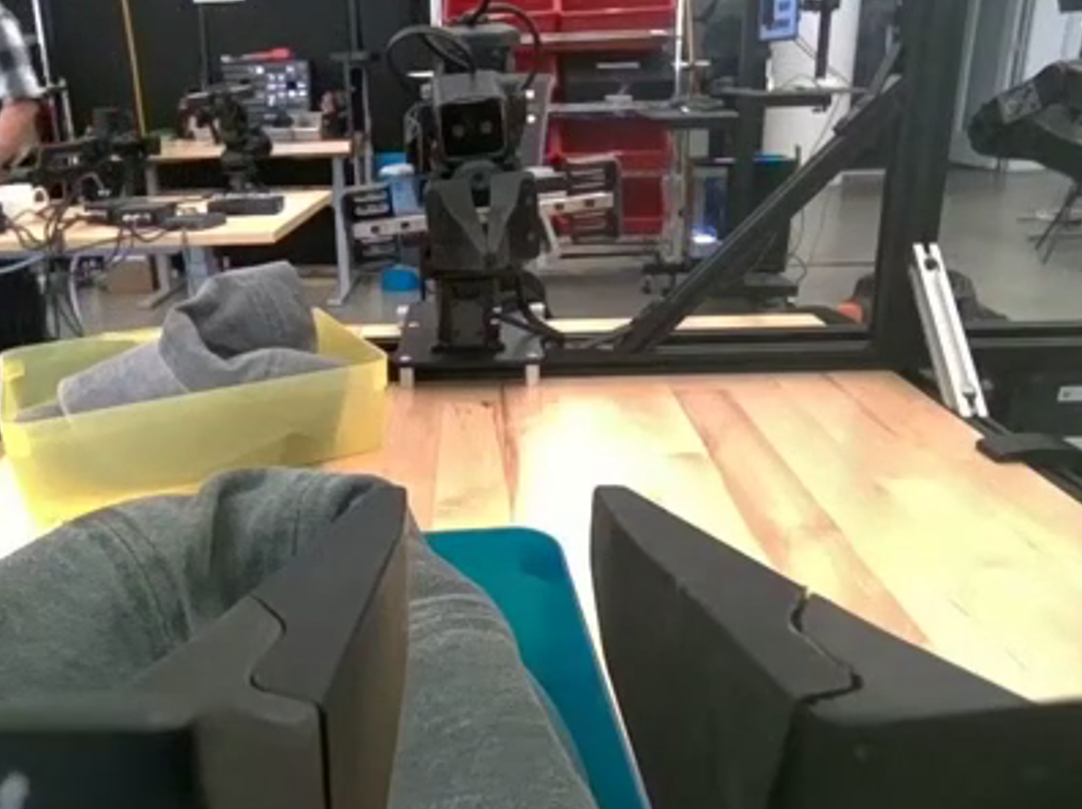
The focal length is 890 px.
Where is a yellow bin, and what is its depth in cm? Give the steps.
Pixel: (104, 456)
Endpoints: (3, 445), (382, 355)
Size in the image = sqrt((382 - 3)^2 + (445 - 355)^2) = 390 px
True size ≈ 26.5 cm
Depth = focal length * true size / size in the image = 890 * 26.5 / 390 = 60.5 cm
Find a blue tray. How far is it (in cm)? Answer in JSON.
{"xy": [505, 557], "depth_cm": 35.0}
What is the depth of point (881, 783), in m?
0.049
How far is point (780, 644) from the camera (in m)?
0.065
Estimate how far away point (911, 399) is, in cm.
73.7
